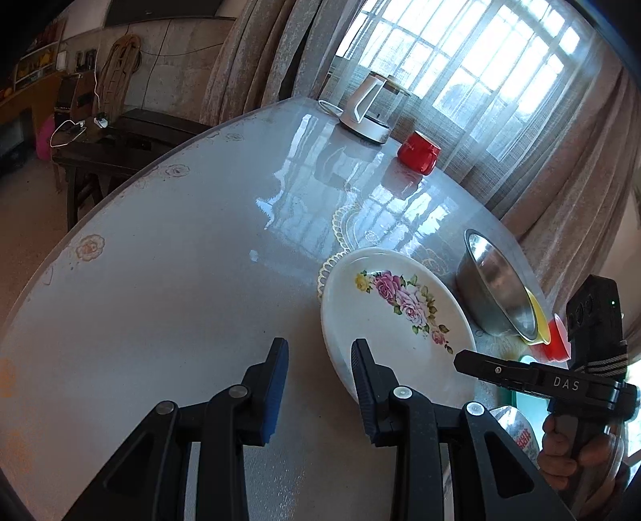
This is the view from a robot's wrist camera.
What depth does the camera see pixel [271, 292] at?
16.8 centimeters or so.
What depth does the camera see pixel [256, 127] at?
32.6 centimeters or so.
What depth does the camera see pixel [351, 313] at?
17.5 centimeters or so.
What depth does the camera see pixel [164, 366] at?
11.0 centimeters or so.
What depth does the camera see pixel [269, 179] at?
24.9 centimeters or so.
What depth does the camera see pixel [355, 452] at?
12.3 centimeters or so.
